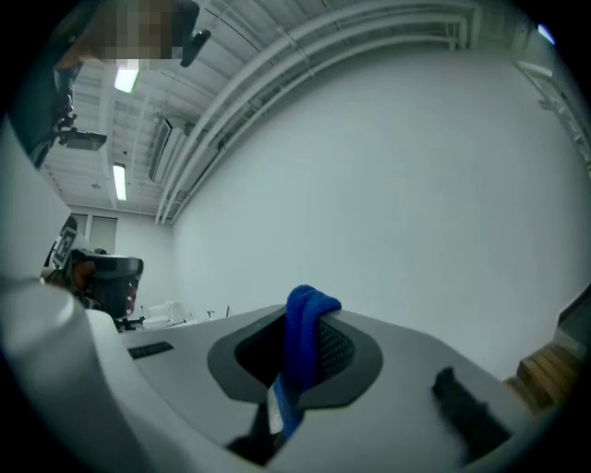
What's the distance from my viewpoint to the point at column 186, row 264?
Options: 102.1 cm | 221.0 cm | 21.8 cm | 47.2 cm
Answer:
221.0 cm
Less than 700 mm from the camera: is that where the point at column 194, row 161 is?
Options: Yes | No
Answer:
No
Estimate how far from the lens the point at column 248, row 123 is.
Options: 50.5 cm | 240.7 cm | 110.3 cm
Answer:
110.3 cm
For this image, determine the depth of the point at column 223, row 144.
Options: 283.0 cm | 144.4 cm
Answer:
144.4 cm
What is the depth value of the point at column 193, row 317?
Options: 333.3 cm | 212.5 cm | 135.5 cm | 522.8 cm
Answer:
212.5 cm
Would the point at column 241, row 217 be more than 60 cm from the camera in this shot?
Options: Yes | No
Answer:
Yes
